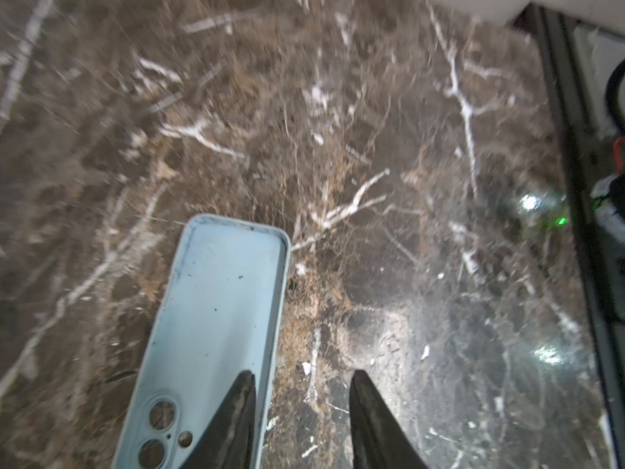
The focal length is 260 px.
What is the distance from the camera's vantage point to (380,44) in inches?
11.63

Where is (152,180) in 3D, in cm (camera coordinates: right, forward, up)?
(-12.1, 19.3, 3.8)

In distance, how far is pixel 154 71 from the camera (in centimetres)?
22.6

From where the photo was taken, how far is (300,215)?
20.7 cm

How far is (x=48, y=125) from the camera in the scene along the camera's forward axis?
192mm

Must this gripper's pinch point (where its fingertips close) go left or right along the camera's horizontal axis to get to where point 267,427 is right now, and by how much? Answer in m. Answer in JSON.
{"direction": "left", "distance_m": 0.023}

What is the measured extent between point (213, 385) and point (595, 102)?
487 mm

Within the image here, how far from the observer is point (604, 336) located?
0.733 feet

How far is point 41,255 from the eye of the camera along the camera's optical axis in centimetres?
16.3

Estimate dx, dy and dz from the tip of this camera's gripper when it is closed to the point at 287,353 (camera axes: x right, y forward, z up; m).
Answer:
(-0.012, 0.079, -0.022)

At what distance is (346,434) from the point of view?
0.537ft

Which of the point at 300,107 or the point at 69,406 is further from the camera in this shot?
the point at 300,107

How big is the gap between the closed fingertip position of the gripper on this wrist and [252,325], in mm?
87

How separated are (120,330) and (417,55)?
369 mm

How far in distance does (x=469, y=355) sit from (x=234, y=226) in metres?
0.193

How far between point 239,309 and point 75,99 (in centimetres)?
20.7

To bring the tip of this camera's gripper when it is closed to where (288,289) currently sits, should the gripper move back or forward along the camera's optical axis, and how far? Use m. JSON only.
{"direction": "forward", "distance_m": 0.093}

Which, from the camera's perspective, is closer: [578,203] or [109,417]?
[109,417]

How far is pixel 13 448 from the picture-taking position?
13.1 centimetres

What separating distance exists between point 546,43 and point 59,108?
1.807ft

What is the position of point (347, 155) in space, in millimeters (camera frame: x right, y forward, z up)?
(30, 235, 66)

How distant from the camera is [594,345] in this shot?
221mm

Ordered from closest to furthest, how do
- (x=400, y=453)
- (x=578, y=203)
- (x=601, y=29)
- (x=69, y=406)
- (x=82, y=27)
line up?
(x=400, y=453) < (x=69, y=406) < (x=82, y=27) < (x=578, y=203) < (x=601, y=29)

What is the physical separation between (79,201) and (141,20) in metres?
0.180

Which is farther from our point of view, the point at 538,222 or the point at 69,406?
the point at 538,222

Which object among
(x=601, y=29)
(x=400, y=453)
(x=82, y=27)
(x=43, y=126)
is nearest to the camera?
(x=400, y=453)

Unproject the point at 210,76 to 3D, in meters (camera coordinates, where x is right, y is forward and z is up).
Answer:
(-0.093, 0.236, 0.135)
